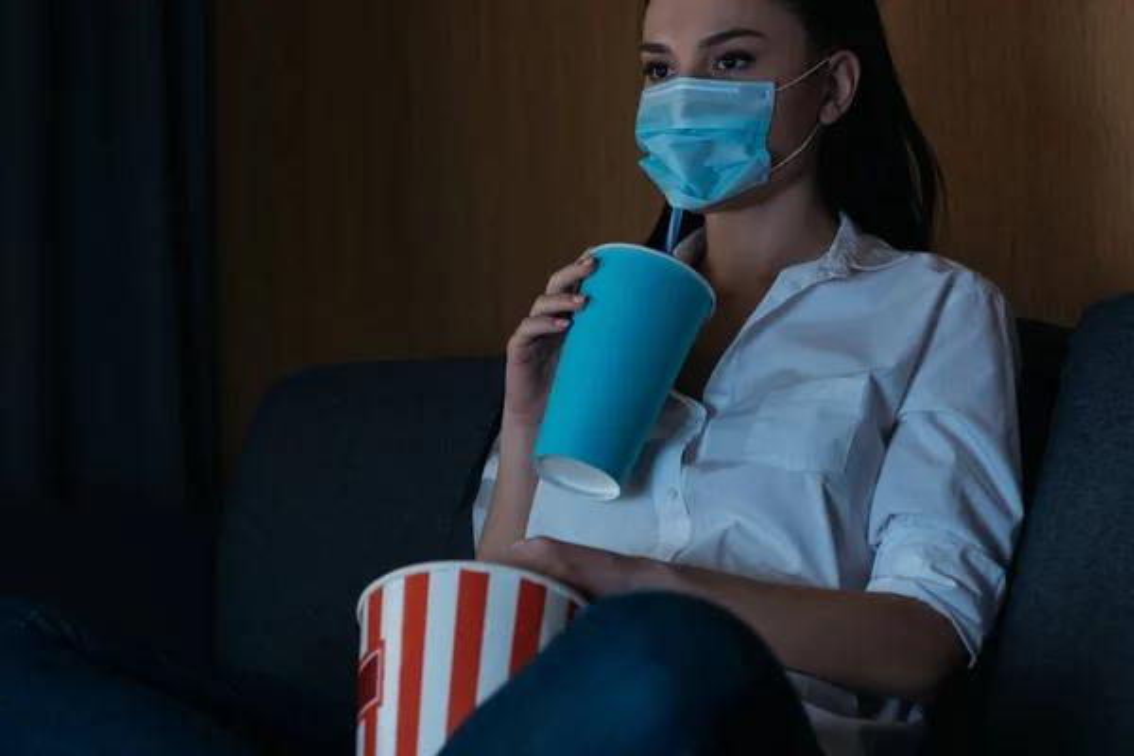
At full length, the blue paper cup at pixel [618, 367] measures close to 0.17 m.
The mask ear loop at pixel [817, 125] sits 1.79 m from the camera.
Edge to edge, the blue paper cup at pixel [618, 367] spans 0.08 m.
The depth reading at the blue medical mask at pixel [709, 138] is 1.73 m.
